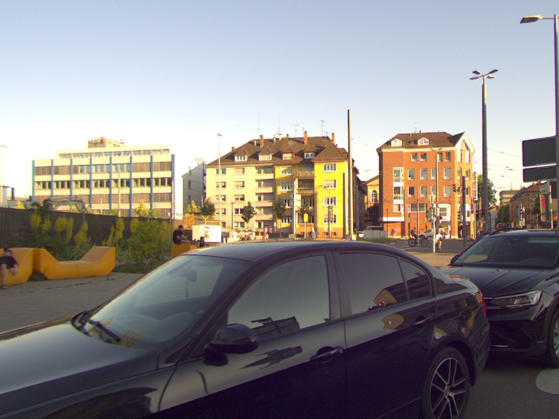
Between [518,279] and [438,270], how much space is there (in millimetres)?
1369

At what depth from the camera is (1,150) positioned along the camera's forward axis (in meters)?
47.4

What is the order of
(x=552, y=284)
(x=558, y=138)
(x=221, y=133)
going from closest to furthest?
1. (x=552, y=284)
2. (x=558, y=138)
3. (x=221, y=133)

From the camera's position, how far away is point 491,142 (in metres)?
35.3

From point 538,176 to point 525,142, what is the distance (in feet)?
4.29

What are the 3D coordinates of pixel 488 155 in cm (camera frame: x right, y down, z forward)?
(1753, -436, 3500)

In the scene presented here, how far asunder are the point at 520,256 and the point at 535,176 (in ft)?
34.9

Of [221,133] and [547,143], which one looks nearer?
[547,143]

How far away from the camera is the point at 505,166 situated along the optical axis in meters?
34.4

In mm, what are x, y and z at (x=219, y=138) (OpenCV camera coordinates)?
(-5356, -6191, 40448)

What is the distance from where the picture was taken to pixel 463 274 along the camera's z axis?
154 inches

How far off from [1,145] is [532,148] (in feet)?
163

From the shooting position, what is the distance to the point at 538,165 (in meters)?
15.1

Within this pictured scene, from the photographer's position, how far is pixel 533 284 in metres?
4.43

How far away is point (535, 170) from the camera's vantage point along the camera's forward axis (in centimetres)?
1516

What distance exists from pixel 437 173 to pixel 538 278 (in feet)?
225

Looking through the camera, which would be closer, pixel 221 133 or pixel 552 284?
pixel 552 284

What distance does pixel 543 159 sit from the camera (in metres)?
15.0

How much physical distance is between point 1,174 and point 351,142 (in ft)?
120

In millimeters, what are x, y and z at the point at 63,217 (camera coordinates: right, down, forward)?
(-9444, 361, 20172)

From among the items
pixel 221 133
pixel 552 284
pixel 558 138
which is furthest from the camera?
pixel 221 133

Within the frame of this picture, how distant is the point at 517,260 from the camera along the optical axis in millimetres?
5384
